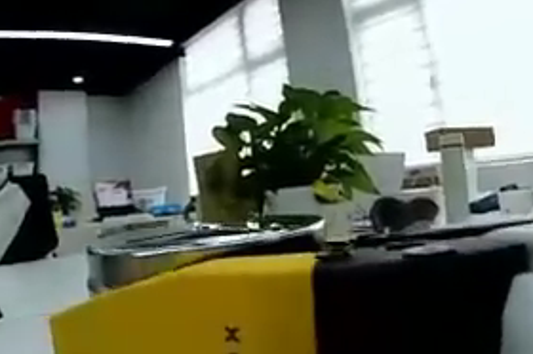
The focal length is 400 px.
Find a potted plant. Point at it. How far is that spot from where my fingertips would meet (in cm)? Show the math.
Where the fingertips would meet: at (223, 347), depth: about 12.4 cm
Potted plant: at (297, 151), depth: about 86.0 cm
Forward = object depth - fingertip depth = 86.0 - 12.4 = 73.6 cm
Right of the fingertips: about 14.8 cm
Down from the fingertips: about -14.2 cm
Total distance = sqrt(forward^2 + right^2 + down^2) = sqrt(73.6^2 + 14.8^2 + (-14.2)^2) = 76.4 cm
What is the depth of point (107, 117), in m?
5.401
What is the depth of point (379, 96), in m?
2.468
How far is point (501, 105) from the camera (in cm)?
180.0
